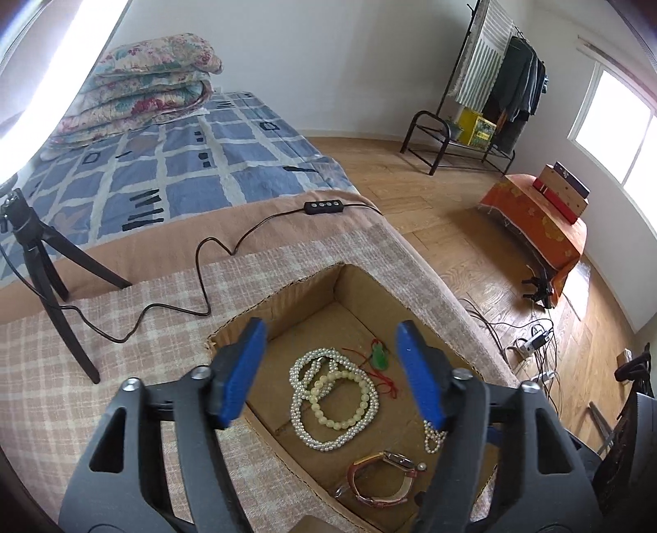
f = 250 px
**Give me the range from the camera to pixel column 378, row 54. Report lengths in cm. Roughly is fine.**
Somewhere near 122 centimeters.

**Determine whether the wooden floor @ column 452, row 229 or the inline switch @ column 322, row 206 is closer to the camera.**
That would be the inline switch.

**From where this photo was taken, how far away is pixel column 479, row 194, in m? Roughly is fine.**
It's roughly 1.58 meters from the lens.

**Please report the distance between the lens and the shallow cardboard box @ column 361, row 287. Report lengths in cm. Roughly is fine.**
I'd say 27 centimeters.

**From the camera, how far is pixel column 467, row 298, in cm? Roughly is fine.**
Close to 83 centimeters.

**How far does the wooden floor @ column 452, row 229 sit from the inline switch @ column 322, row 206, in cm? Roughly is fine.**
approx 94 centimeters

